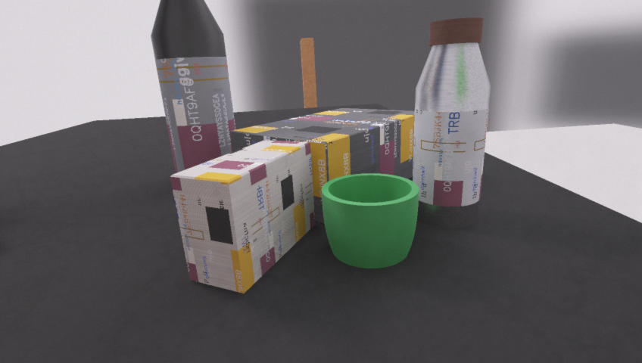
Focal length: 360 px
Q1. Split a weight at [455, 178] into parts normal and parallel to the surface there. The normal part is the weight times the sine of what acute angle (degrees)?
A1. 0

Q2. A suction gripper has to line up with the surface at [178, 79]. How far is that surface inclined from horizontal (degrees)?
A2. 90

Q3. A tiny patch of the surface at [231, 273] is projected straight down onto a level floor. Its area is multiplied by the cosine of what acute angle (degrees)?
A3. 90

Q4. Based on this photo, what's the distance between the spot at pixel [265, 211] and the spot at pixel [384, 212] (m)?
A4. 0.061

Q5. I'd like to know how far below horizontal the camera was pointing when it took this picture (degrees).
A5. 18

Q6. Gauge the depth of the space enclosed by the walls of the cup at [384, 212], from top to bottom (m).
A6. 0.035

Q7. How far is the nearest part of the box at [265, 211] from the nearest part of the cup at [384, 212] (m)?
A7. 0.017

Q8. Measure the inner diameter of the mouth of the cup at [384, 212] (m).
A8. 0.046

